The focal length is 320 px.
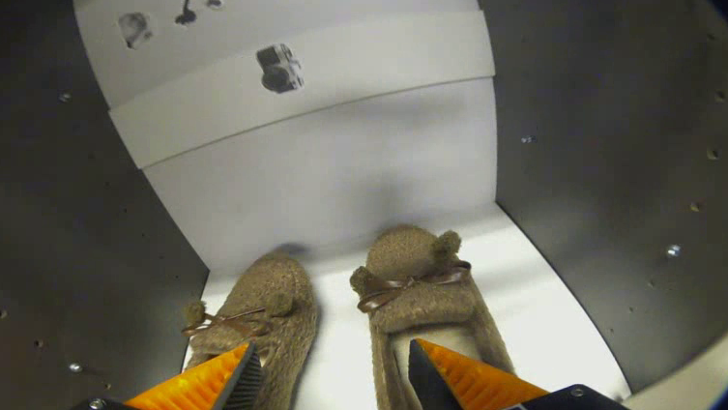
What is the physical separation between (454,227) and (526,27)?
0.223 metres

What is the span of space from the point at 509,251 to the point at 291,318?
0.198 m

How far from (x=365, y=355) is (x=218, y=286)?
187mm

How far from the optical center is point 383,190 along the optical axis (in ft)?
0.952

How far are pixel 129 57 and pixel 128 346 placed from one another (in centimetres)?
25.8

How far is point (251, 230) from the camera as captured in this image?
11.66 inches

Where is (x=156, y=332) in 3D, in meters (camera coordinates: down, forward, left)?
(0.117, 0.194, 0.164)

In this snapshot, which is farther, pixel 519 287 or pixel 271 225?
pixel 271 225

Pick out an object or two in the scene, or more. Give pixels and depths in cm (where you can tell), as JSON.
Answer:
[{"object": "back wall", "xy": [330, 176], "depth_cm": 27.3}, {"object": "shoe cabinet", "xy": [20, 243]}, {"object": "pale cabinet floor", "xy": [552, 321], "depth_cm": 19.3}]

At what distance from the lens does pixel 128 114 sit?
0.203 metres

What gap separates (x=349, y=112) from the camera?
24.2 centimetres

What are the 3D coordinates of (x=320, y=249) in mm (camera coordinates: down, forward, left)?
(53, 318, 44)

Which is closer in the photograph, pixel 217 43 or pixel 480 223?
pixel 217 43

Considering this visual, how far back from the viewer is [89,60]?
16.3cm

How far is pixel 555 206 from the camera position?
21.2cm

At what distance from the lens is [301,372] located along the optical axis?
0.657 ft

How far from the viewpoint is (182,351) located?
218 millimetres
